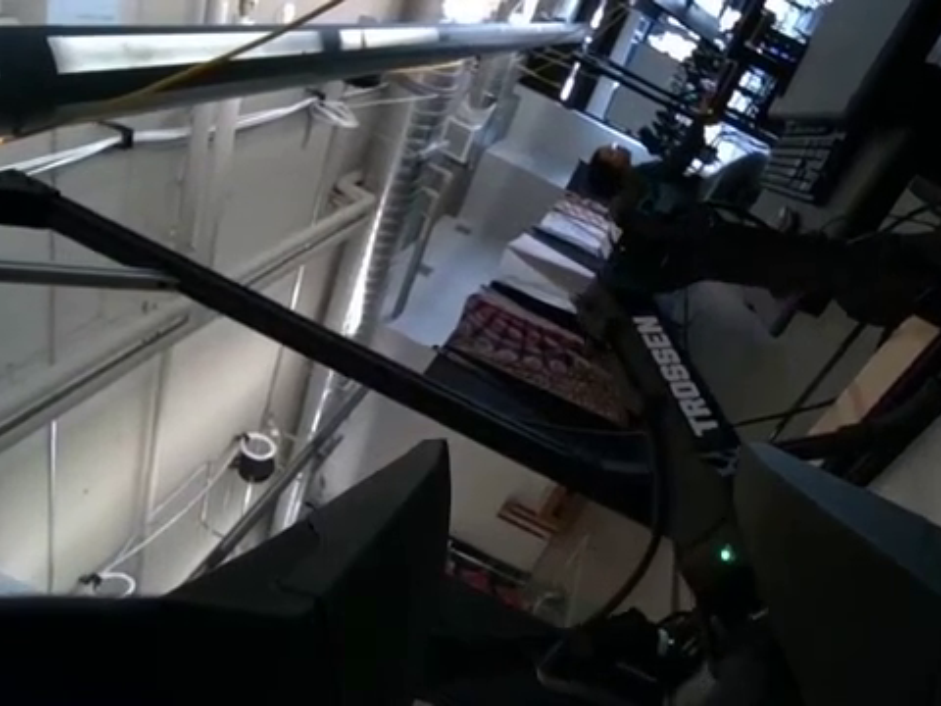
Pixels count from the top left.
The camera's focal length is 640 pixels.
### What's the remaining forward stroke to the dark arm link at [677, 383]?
The dark arm link at [677, 383] is 267 millimeters ahead.

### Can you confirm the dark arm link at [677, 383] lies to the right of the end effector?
yes

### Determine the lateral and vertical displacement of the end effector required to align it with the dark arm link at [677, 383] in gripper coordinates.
The in-plane displacement from the gripper axis to the dark arm link at [677, 383] amounts to 73 millimeters to the right and 97 millimeters down.

